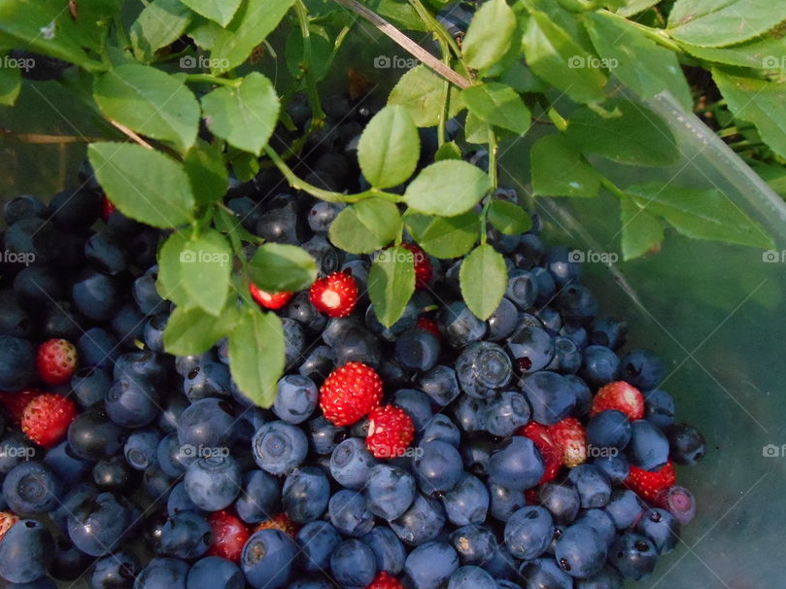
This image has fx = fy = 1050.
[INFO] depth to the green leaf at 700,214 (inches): 6
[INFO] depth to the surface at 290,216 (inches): 8
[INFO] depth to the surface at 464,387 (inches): 8
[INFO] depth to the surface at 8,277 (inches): 9
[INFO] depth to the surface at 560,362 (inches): 8
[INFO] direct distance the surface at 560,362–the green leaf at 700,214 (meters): 0.06
